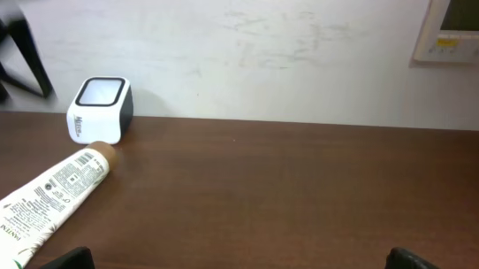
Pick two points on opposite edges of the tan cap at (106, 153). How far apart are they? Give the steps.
Real size ≈ 4.4 cm
Edges: (93, 141), (116, 163)
Size in pixels = √((116 − 93)² + (163 − 141)²) = 32 px
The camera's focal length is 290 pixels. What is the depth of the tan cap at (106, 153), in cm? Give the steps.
Distance = focal length × real size / size in pixels = 290 × 4.4 / 32 = 39.9 cm
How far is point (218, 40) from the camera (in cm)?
54.6
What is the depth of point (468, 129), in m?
0.628
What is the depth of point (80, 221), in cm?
34.1
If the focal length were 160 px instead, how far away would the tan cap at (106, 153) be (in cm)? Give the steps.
Distance = focal length × real size / size in pixels = 160 × 4.4 / 32 = 22.0 cm
